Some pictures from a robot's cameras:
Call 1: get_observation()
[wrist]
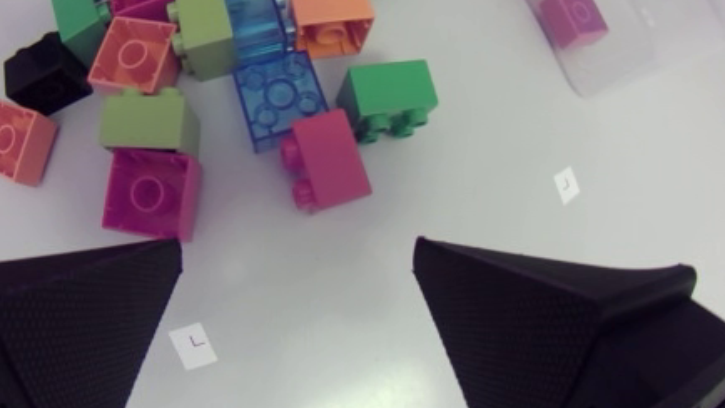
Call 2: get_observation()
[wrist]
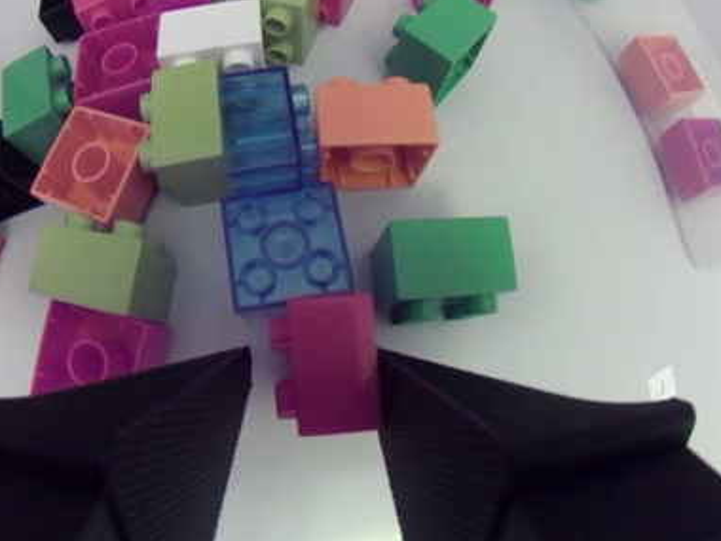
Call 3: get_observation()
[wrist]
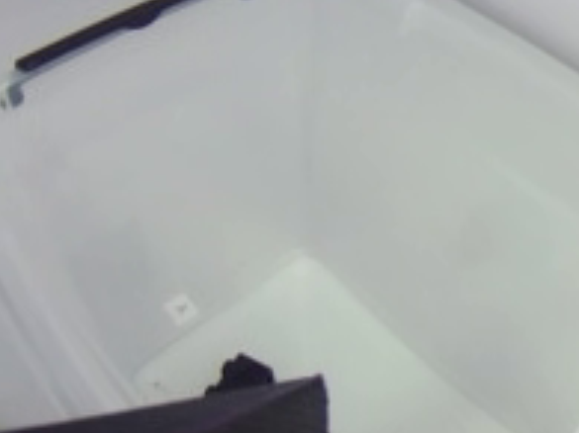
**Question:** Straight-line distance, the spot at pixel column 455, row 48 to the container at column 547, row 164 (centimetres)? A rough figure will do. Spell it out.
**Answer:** Six centimetres.

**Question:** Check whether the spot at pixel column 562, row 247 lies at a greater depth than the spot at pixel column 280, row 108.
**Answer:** No.

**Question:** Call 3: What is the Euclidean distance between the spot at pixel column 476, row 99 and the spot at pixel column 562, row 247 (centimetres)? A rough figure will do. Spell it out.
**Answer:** Seven centimetres.

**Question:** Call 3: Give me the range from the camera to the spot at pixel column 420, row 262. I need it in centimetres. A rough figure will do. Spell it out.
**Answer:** Thirty-two centimetres.

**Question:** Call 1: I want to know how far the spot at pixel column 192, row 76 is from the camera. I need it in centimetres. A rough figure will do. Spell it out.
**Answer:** Fifteen centimetres.

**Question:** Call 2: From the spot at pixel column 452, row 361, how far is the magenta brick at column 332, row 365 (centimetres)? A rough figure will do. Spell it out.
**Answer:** Five centimetres.

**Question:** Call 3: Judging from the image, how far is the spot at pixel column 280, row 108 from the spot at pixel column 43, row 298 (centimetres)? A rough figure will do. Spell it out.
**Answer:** Eighteen centimetres.

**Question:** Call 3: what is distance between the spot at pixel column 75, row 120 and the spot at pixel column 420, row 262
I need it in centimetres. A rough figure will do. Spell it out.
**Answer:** Seventeen centimetres.

